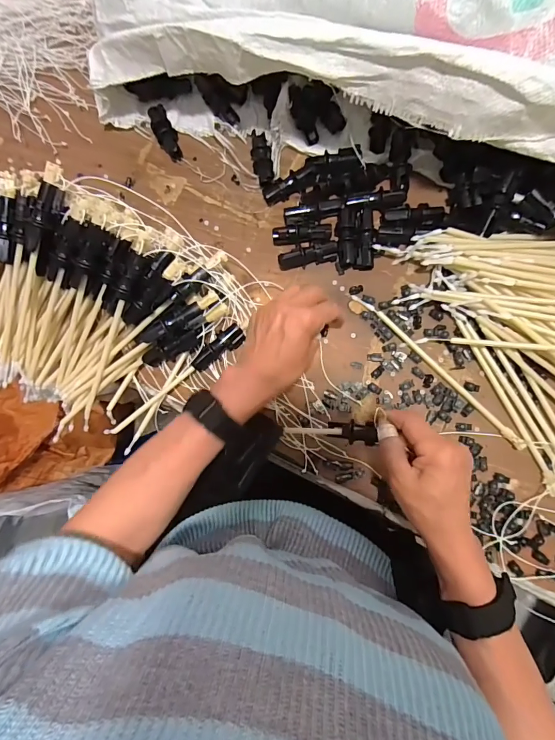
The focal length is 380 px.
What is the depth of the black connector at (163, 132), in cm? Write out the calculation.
Edge pixels: (151, 106), (179, 161)
Real size ≈ 7.5 cm
Size in the image = √((179 - 151)² + (161 - 106)²) = 62 px
Depth = focal length × real size / size in the image = 380 × 7.5 / 62 = 46.0 cm
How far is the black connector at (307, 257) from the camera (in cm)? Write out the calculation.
Edge pixels: (277, 260), (338, 250)
Real size ≈ 7.0 cm
Size in the image = √((338 - 277)² + (260 - 250)²) = 62 px
Depth = focal length × real size / size in the image = 380 × 7.0 / 62 = 42.9 cm
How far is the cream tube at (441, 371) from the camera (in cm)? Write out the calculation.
Edge pixels: (354, 295), (523, 448)
Real size ≈ 24.6 cm
Size in the image = √((523 - 354)² + (448 - 295)²) = 228 px
Depth = focal length × real size / size in the image = 380 × 24.6 / 228 = 41.0 cm
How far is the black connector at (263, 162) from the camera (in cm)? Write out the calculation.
Edge pixels: (254, 130), (261, 188)
Real size ≈ 6.9 cm
Size in the image = √((261 - 254)² + (188 - 130)²) = 58 px
Depth = focal length × real size / size in the image = 380 × 6.9 / 58 = 45.2 cm
